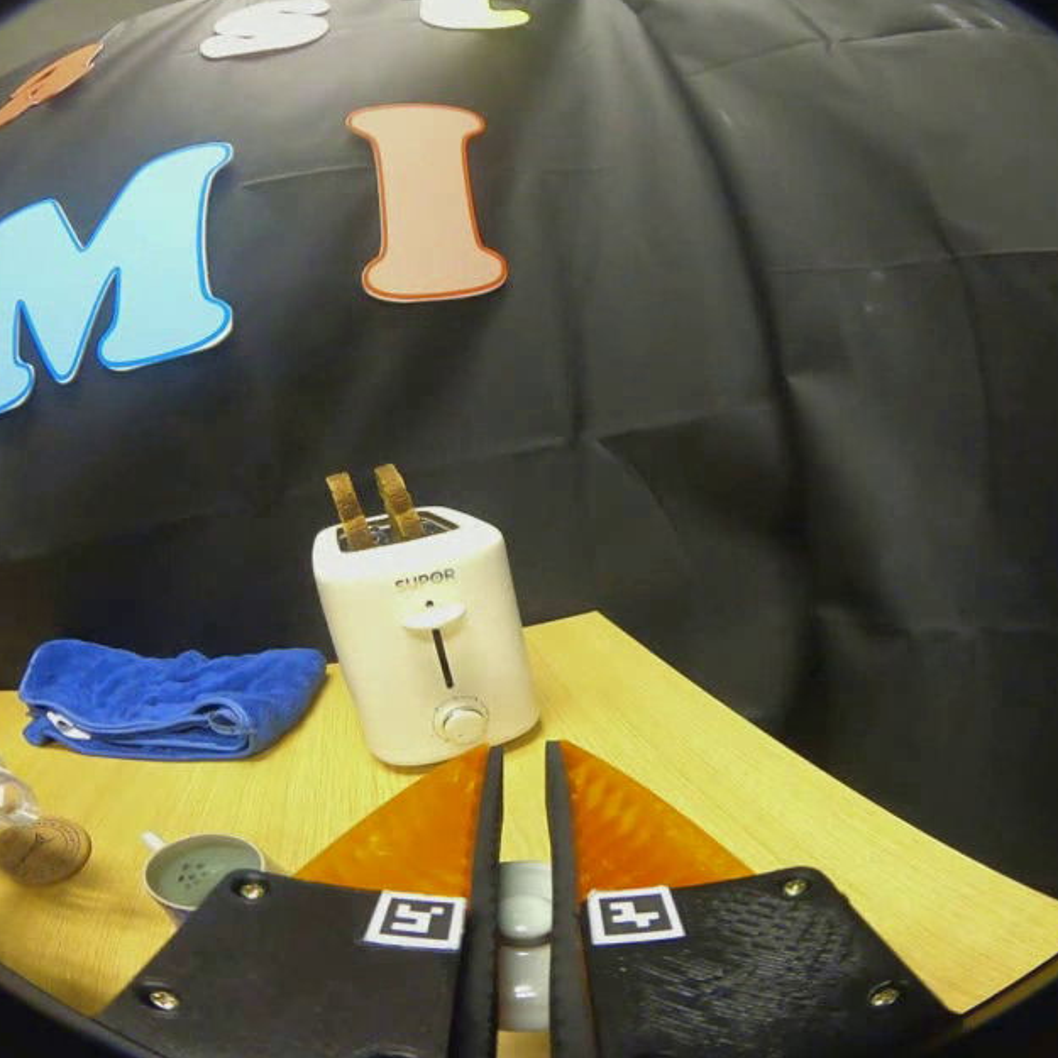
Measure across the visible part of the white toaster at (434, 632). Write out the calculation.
Actual span ≈ 12.1 cm
Opposite edges: (336, 655), (519, 613)
Span in the image = √((519 − 336)² + (655 − 613)²) = 188 px
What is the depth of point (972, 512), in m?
0.340
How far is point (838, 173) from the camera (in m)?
0.360
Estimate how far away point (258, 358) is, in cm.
47.3
